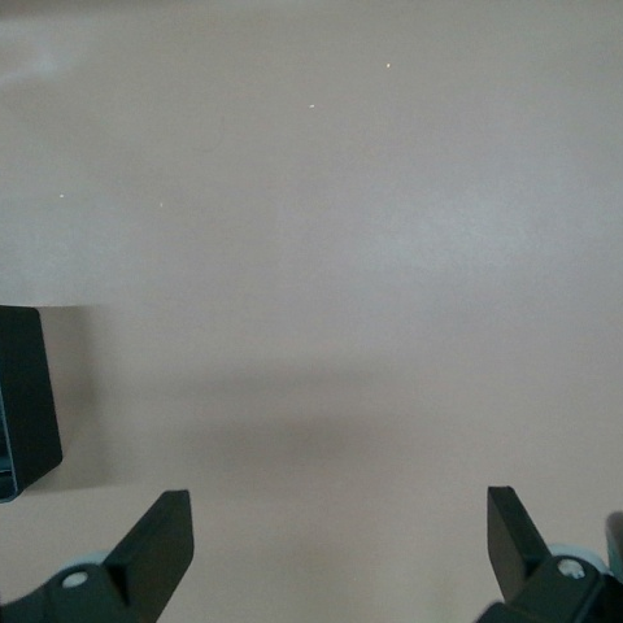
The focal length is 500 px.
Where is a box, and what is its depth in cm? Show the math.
Location: (25, 391)
Edges: (8, 306), (8, 500)
Apparent size = 500 - 306 = 194 px
Real size ≈ 24.4 cm
Distance from the camera = focal length * real size / apparent size = 500 * 24.4 / 194 = 62.9 cm
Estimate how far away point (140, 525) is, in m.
0.128
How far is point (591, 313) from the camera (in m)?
0.665
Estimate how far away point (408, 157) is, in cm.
66.2
